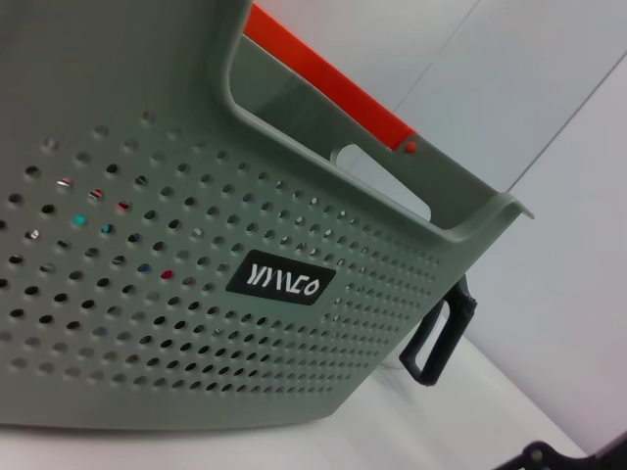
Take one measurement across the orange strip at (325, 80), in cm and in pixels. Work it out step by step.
True size: about 2.2 cm
Edges: (318, 89), (335, 68)
Apparent size = sqrt((335 - 318)^2 + (89 - 68)^2) = 27 px
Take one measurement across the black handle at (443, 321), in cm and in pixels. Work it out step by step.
True size: about 9.9 cm
Edges: (413, 377), (466, 282)
Apparent size = sqrt((466 - 413)^2 + (377 - 282)^2) = 109 px
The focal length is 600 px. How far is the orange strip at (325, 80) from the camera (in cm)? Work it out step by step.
Distance = focal length * true size / apparent size = 600 * 2.2 / 27 = 48.9 cm
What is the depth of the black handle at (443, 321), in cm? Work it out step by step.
Distance = focal length * true size / apparent size = 600 * 9.9 / 109 = 54.5 cm
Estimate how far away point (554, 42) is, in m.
0.744
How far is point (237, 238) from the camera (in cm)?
22.8
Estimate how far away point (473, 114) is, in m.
0.733
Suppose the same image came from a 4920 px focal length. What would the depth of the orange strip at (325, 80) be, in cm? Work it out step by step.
Distance = focal length * true size / apparent size = 4920 * 2.2 / 27 = 400.9 cm
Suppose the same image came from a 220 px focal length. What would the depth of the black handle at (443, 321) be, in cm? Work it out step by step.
Distance = focal length * true size / apparent size = 220 * 9.9 / 109 = 20.0 cm
